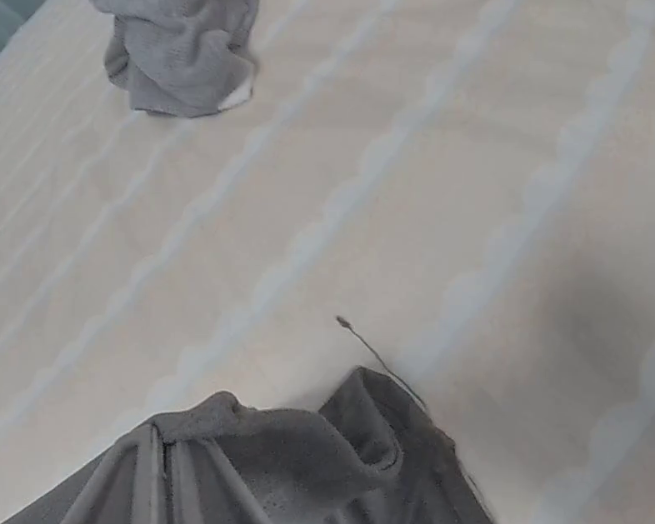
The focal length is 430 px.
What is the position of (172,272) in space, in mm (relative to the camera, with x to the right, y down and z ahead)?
(-90, 8, 249)

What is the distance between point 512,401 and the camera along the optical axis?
6.51 inches

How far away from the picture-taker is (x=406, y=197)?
8.42 inches

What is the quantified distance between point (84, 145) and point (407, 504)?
38.4 centimetres

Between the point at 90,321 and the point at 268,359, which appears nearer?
the point at 268,359

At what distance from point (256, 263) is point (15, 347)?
8.60 inches

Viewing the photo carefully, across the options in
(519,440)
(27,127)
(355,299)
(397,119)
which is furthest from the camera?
(27,127)

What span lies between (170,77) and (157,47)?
2.8 centimetres

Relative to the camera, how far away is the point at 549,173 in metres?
0.191

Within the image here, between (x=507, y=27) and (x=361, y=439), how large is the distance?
0.217m

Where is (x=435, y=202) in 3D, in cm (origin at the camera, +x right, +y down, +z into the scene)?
(5.0, -2.6, 20.8)

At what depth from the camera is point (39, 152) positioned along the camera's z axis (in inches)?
15.79

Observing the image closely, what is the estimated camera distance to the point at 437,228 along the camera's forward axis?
202mm

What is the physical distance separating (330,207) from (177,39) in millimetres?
158

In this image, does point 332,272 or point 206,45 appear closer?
point 332,272

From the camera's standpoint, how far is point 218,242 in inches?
9.67

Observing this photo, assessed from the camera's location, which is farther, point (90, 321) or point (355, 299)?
point (90, 321)

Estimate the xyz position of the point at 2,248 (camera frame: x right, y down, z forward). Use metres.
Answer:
(-0.320, -0.007, 0.350)

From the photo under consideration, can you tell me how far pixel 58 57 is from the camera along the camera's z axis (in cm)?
52.0

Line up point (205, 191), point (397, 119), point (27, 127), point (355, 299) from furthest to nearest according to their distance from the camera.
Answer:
point (27, 127) > point (205, 191) > point (397, 119) > point (355, 299)

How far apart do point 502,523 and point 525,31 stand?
0.224m

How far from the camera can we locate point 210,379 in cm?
21.1

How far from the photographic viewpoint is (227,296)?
22.9 centimetres
